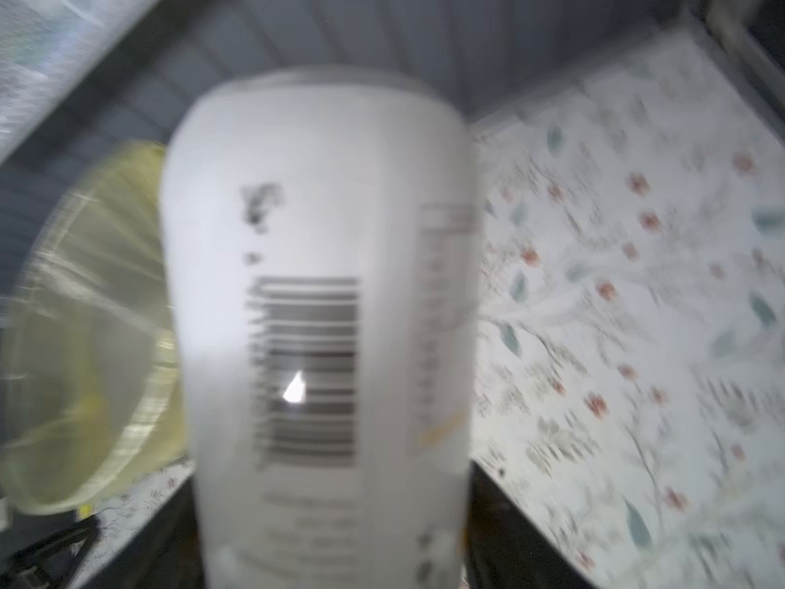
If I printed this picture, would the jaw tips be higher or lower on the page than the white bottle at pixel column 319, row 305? Lower.
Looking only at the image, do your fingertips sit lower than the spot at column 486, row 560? No.
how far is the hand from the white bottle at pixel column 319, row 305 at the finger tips 63 mm.
